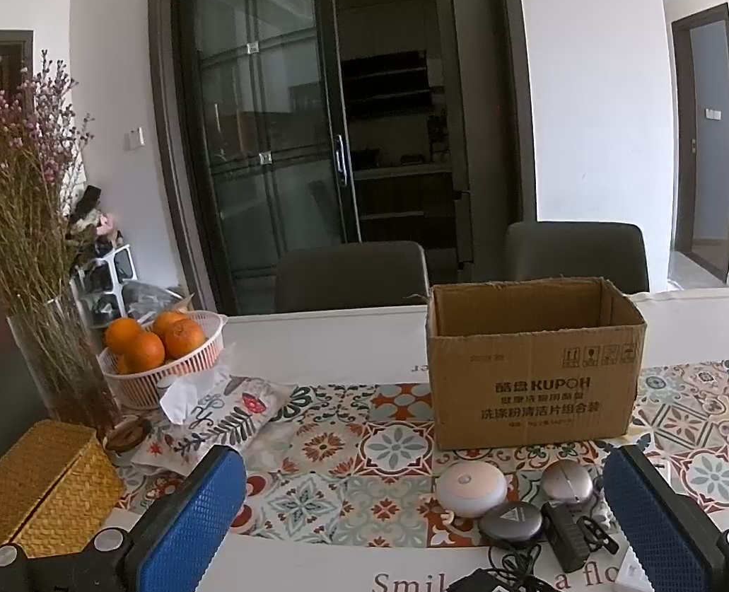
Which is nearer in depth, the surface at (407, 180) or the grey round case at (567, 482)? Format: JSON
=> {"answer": "grey round case at (567, 482)"}
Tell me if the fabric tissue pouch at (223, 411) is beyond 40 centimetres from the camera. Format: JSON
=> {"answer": true}
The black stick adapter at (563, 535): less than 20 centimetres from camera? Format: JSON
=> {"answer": false}
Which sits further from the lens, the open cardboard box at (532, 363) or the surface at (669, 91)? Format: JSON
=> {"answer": "surface at (669, 91)"}
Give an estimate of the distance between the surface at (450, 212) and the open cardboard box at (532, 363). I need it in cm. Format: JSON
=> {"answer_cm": 327.4}
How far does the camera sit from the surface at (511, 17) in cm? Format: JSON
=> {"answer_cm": 131.7}
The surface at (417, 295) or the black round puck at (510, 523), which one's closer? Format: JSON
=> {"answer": "black round puck at (510, 523)"}
